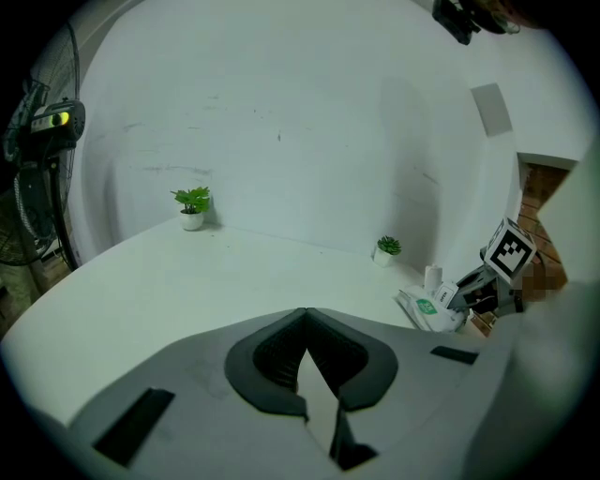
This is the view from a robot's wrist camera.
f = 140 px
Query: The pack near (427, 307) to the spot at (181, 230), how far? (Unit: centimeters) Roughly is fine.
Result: 51 cm
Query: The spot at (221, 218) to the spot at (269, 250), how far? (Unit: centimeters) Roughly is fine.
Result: 17 cm
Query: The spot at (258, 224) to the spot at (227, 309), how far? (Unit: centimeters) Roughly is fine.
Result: 25 cm
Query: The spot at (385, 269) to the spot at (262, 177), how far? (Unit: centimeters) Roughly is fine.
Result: 40 cm
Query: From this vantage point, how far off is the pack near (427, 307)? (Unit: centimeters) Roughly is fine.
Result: 18 cm
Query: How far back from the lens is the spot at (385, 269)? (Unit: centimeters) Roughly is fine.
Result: 35 cm
